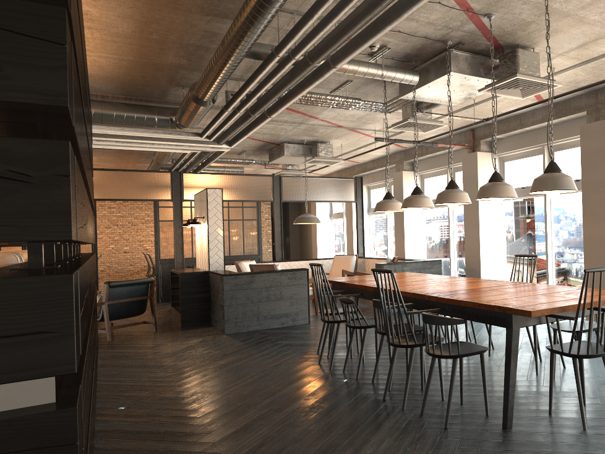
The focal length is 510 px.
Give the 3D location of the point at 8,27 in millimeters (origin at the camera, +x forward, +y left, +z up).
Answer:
(1749, 770, 549)

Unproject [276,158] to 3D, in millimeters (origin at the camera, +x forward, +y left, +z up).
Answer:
(10845, 468, 1342)

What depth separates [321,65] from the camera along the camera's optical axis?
4.63 metres

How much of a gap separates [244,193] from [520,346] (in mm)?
7992

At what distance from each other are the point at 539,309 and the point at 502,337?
3.14 metres

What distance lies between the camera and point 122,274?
16.0 meters

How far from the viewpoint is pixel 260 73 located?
4820mm

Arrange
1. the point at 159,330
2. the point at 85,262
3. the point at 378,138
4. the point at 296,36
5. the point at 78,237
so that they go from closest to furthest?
the point at 78,237 → the point at 85,262 → the point at 296,36 → the point at 378,138 → the point at 159,330

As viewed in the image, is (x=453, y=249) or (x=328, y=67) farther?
(x=453, y=249)

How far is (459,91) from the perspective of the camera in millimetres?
5535

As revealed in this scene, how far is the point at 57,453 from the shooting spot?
175 cm

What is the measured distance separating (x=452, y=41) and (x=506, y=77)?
616mm

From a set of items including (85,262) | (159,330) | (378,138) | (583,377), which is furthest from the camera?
(159,330)

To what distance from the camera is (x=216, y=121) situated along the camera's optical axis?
6835 mm

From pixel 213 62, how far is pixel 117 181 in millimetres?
6955

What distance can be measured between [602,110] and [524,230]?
2.65 m

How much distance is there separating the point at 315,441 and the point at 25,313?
213 centimetres

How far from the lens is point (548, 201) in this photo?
24.2ft

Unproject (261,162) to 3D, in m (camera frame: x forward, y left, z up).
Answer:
(11.53, 0.78, 1.34)

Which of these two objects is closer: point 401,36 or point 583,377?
point 583,377

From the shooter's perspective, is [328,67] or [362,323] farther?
[362,323]

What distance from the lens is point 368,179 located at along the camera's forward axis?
13498 millimetres

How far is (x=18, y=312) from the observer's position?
5.68 ft
